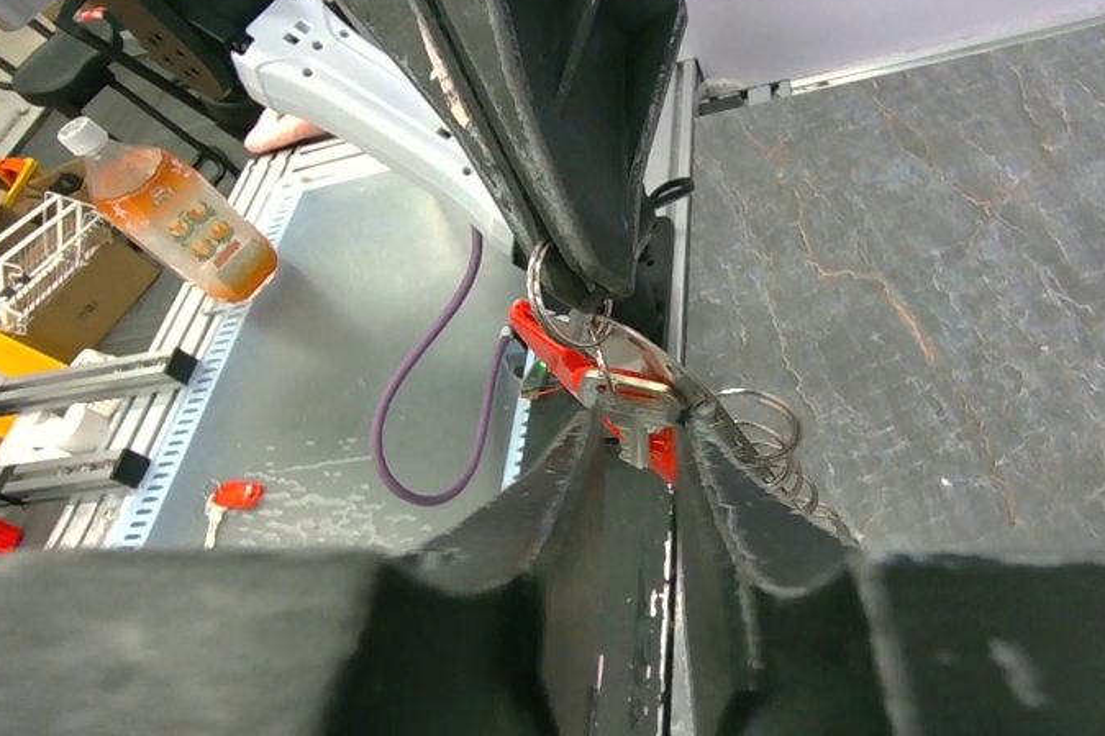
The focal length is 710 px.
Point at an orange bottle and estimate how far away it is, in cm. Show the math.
Position in the image: (159, 202)
Edges: (136, 240), (192, 170)
Apparent span = √((192 - 136)² + (240 - 170)²) = 90 px
Physical span ≈ 8.1 cm
Distance from the camera = focal length × physical span / apparent span = 710 × 8.1 / 90 = 63.9 cm
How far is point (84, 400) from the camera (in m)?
0.72
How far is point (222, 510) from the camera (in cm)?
57.8
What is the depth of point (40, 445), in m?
0.70
